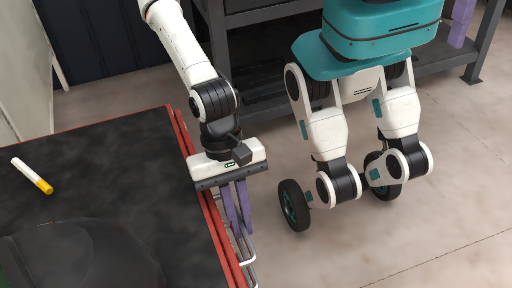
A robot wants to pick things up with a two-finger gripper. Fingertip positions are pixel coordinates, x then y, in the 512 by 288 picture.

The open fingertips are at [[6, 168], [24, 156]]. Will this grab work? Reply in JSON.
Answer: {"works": false, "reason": "off_balance"}

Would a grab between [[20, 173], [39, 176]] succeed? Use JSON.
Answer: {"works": false, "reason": "too_narrow"}

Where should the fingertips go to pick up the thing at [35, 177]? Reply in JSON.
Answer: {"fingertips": [[22, 182], [41, 170]]}

